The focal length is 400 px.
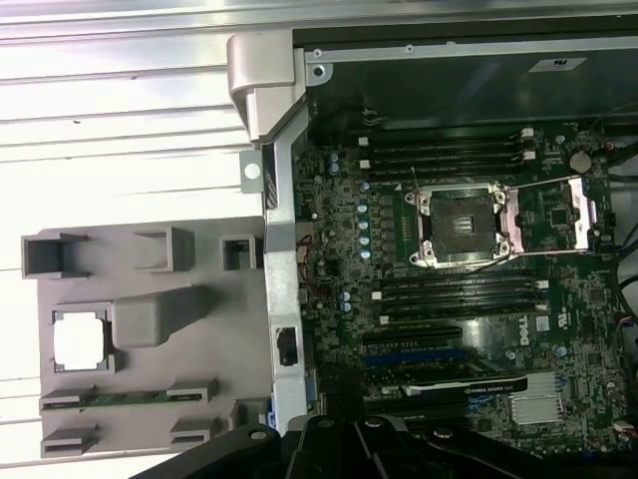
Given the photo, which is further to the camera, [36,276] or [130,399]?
[130,399]

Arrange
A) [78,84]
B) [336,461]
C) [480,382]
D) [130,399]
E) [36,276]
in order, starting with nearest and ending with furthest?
[336,461]
[480,382]
[36,276]
[130,399]
[78,84]

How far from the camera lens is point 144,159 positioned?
0.375m

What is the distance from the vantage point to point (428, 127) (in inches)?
14.32

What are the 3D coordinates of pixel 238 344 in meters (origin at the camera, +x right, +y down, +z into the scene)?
(-0.074, 0.093, 0.364)

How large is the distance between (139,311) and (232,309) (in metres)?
0.142

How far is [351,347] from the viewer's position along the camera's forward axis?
355mm

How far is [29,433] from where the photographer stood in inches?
14.33

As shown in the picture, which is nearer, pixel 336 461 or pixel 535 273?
pixel 336 461

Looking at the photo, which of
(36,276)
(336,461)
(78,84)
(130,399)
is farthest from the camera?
(78,84)

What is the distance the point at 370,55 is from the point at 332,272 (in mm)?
192

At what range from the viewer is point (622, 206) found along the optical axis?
1.247ft

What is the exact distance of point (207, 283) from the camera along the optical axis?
1.200ft

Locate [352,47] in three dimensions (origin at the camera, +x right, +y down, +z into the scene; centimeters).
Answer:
(1.8, -10.6, 21.2)

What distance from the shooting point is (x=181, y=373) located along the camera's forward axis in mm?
362

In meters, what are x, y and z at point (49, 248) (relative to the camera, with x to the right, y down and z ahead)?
(-0.241, 0.004, 0.349)

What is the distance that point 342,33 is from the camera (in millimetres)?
211

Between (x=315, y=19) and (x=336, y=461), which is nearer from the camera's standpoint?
(x=336, y=461)

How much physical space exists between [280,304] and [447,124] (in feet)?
0.824

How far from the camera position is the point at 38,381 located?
36.5 centimetres

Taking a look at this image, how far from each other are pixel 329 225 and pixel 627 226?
0.957ft

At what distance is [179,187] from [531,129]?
0.327 meters

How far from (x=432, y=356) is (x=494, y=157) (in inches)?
7.51
